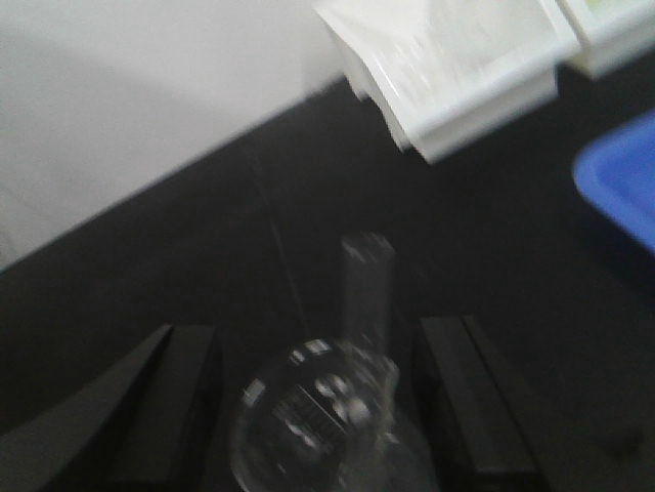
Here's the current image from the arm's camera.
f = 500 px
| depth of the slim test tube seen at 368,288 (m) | 0.223 |
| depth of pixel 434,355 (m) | 0.098 |
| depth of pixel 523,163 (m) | 0.434 |
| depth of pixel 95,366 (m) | 0.513 |
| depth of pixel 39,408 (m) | 0.508 |
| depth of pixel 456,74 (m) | 0.549 |
